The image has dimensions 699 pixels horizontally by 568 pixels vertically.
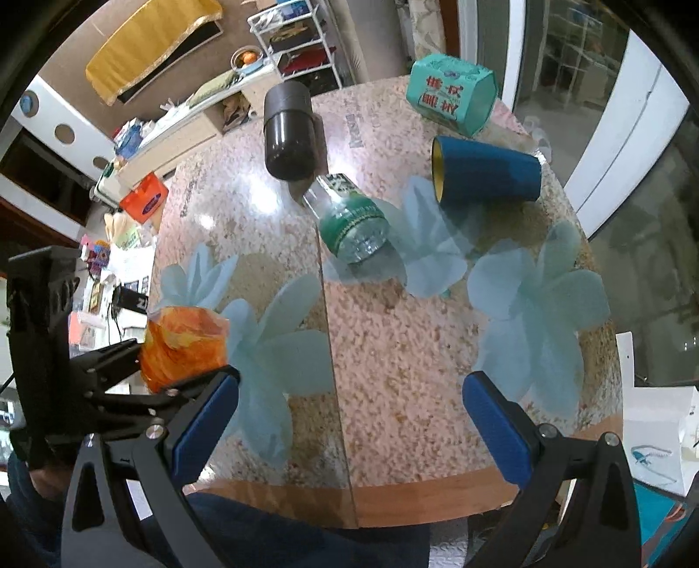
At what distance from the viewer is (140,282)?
74.5 centimetres

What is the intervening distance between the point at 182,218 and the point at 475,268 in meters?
0.460

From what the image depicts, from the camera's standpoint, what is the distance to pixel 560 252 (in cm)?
23.2

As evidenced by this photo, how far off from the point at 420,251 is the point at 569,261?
0.589 ft

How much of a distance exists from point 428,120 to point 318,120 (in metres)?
0.177

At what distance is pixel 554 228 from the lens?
9.43 inches

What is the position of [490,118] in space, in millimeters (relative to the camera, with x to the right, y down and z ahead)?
(208, -267, 297)

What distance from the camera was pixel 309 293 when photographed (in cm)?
29.0

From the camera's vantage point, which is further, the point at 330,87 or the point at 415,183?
the point at 330,87

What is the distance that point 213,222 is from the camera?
362mm

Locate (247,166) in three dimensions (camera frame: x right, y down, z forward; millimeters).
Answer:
(-171, -214, 379)

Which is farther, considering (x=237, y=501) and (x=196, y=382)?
(x=237, y=501)

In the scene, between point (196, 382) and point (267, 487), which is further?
point (267, 487)

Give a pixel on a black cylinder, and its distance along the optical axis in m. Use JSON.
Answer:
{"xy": [288, 130], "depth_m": 0.287}

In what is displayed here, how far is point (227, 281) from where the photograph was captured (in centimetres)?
32.4

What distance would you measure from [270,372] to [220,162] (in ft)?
1.263

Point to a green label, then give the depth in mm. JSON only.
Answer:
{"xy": [349, 218], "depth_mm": 228}

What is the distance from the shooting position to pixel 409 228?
281 mm

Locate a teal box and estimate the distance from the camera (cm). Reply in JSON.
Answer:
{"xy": [452, 98], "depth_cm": 23.6}

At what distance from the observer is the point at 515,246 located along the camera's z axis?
0.247 metres
